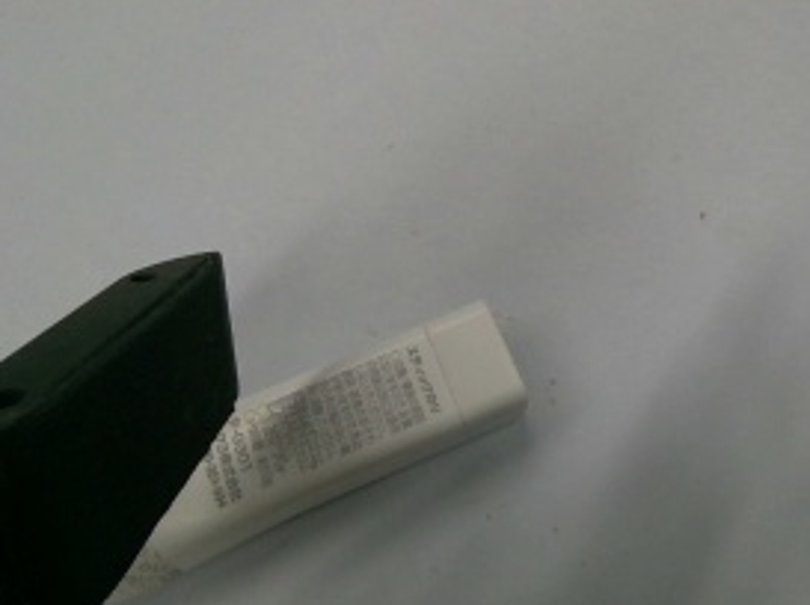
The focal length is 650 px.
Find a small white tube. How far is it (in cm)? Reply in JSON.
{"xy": [321, 434], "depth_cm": 10.6}
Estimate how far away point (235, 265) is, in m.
0.140
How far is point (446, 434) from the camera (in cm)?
10.9
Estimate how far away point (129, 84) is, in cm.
15.8
